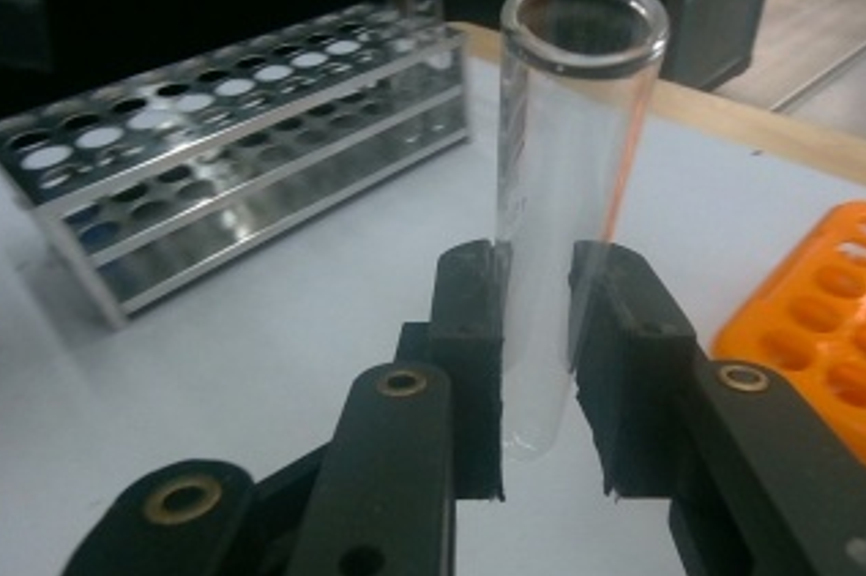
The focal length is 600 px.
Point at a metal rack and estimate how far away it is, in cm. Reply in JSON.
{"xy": [299, 146], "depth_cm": 32.3}
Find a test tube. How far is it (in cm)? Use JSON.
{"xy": [585, 20], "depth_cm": 7.1}
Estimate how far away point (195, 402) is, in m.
0.253
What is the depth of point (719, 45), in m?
1.729
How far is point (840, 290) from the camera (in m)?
0.219
